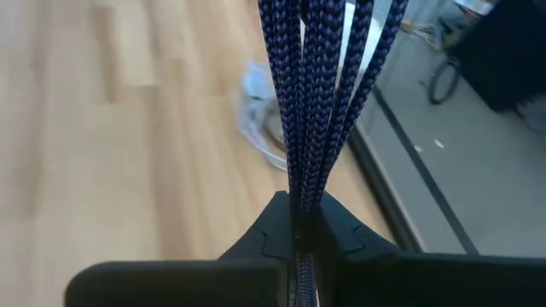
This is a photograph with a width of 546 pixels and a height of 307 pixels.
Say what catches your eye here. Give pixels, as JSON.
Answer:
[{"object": "dark blue braided cable", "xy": [319, 94]}]

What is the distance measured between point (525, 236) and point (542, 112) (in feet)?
3.54

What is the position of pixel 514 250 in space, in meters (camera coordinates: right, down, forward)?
(1.261, 0.491, 1.415)

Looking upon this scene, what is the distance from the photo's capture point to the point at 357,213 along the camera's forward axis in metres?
0.36

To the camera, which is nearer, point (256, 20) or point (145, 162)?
point (145, 162)

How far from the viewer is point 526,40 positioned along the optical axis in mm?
1763

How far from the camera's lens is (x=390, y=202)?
36.3 cm

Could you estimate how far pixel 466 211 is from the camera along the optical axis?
1472 millimetres

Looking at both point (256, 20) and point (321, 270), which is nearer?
point (321, 270)

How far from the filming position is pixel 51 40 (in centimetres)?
38.8

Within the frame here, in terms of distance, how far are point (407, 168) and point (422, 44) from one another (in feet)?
4.19

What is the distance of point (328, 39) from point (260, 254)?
53 mm

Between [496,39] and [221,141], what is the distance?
2.36 metres

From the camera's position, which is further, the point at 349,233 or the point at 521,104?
the point at 521,104

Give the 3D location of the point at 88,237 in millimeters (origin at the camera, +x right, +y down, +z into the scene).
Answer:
(-185, 83, 278)

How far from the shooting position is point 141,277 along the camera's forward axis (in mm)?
35

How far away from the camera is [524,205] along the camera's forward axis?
5.196 feet

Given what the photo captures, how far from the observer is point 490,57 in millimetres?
1939
